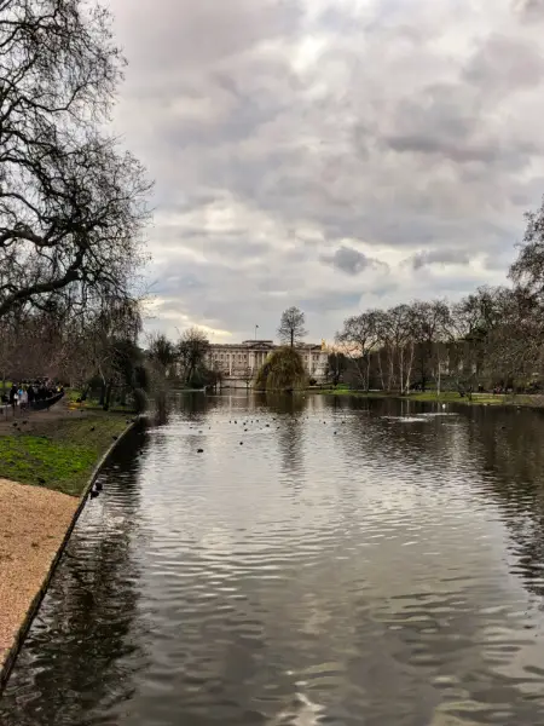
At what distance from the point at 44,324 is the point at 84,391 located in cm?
4645

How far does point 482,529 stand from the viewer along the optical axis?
15.3 meters

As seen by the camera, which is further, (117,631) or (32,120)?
(32,120)

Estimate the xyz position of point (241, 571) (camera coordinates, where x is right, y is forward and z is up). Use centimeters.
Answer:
(-56, 1212, -377)

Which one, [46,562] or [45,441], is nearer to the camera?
[46,562]

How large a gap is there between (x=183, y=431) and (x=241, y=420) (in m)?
9.41

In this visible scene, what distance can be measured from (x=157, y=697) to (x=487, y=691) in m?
3.78

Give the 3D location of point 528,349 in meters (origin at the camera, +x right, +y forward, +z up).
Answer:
(14.56, 38.03, 0.79)

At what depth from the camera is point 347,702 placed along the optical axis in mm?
7434

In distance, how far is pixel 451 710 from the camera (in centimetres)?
728

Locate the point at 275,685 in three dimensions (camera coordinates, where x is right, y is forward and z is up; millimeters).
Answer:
(35, 7789, -3741)

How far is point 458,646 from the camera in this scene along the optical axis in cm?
896

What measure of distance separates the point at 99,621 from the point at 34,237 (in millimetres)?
6630

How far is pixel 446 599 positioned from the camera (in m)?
10.8

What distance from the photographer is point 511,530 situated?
15250mm

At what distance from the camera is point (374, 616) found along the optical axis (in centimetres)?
1005

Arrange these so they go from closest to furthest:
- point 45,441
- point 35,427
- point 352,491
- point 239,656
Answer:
point 239,656 < point 352,491 < point 45,441 < point 35,427

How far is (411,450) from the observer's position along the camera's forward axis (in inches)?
1205

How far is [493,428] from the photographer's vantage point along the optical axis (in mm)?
42219

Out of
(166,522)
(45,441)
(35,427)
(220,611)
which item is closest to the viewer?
(220,611)

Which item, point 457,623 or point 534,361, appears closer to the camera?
point 457,623

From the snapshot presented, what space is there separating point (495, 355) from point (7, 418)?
1172 inches

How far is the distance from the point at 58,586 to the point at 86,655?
2824 mm
